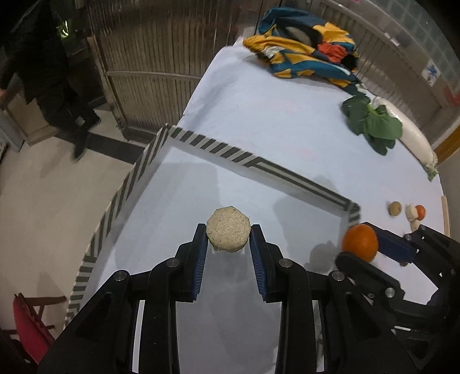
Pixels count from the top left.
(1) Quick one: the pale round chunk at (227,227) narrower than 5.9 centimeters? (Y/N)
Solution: Y
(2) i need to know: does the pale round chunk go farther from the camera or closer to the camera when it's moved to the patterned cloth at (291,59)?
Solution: Farther
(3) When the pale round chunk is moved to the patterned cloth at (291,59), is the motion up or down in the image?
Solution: Up
